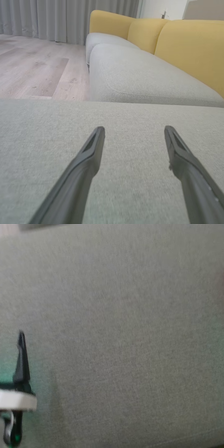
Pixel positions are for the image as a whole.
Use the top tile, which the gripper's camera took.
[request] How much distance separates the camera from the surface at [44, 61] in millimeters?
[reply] 1904
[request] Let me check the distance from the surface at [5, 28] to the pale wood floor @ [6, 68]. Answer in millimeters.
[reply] 2231
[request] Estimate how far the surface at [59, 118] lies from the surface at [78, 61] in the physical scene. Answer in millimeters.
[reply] 2031
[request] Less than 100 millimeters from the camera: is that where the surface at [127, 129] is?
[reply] no
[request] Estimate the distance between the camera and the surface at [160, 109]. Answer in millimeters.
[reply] 341
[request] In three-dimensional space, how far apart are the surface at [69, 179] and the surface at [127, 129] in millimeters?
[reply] 182
